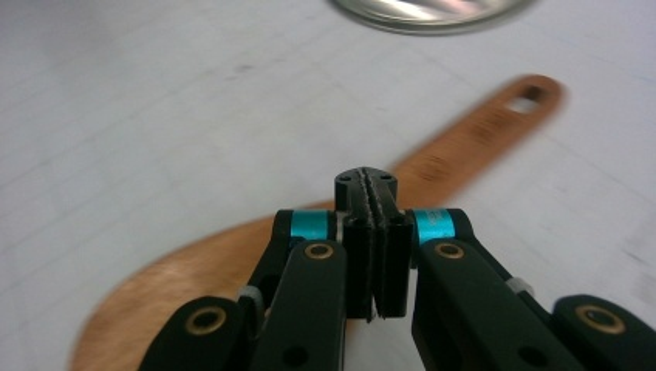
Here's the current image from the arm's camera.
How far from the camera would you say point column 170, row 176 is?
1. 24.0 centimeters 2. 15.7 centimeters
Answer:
2.
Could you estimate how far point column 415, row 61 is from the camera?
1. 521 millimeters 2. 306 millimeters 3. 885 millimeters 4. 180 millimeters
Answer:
4.
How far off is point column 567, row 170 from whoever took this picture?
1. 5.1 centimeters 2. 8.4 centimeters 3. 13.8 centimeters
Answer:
3.
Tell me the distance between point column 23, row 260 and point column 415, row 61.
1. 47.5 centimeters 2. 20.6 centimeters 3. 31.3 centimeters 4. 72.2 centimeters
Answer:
2.
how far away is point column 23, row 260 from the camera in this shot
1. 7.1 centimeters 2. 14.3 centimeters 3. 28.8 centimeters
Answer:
2.
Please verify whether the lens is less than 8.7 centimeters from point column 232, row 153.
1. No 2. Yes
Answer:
1.
